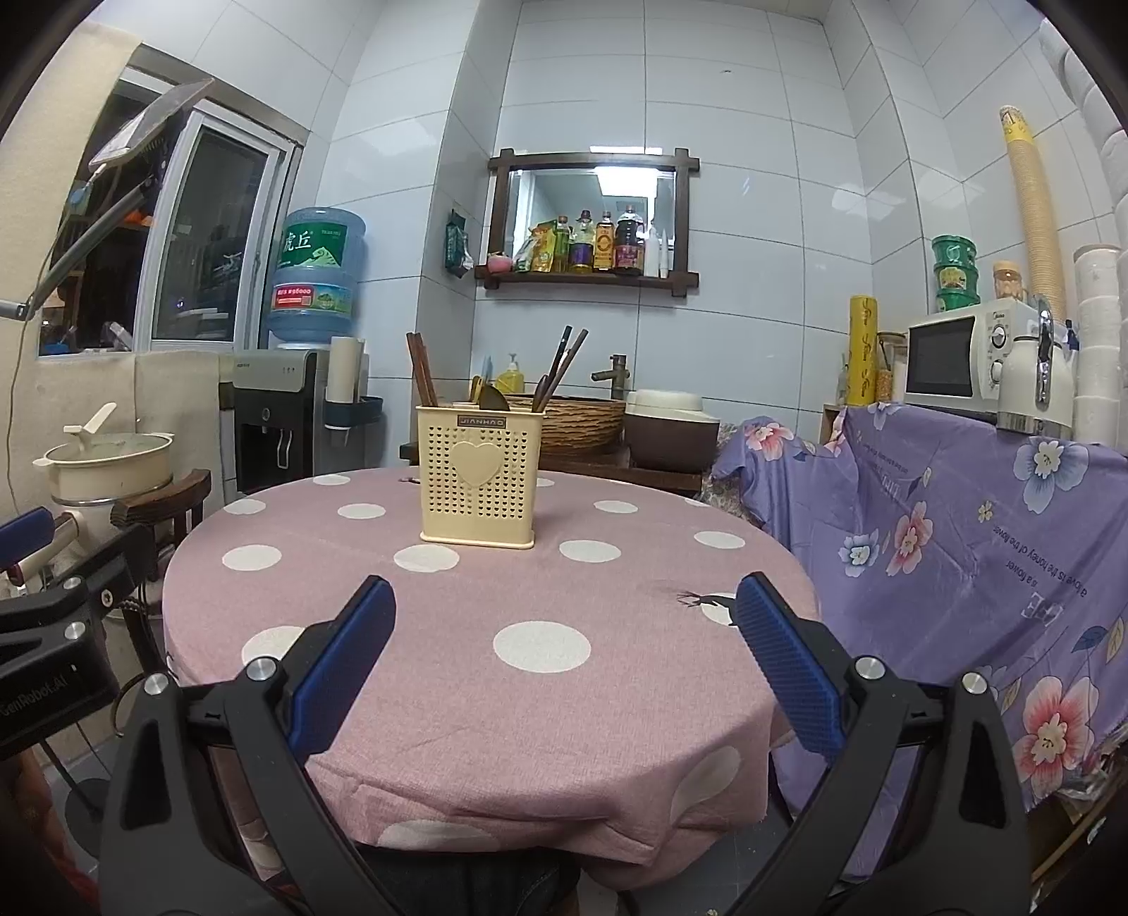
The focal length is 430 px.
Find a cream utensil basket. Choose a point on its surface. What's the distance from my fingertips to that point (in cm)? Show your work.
Where the fingertips would meet: at (568, 574), depth ≈ 12.9 cm
Cream utensil basket: at (479, 459), depth ≈ 46.6 cm
Ahead = object depth − fingertip depth = 46.6 − 12.9 = 33.7 cm
Right of the fingertips ≈ -9.4 cm
Down from the fingertips ≈ -3.2 cm
Distance = √(ahead² + right² + down²) = √(33.7² + (-9.4)² + (-3.2)²) = 35.1 cm
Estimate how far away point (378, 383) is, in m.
1.189
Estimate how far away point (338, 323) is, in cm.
106.1
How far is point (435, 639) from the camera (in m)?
0.291
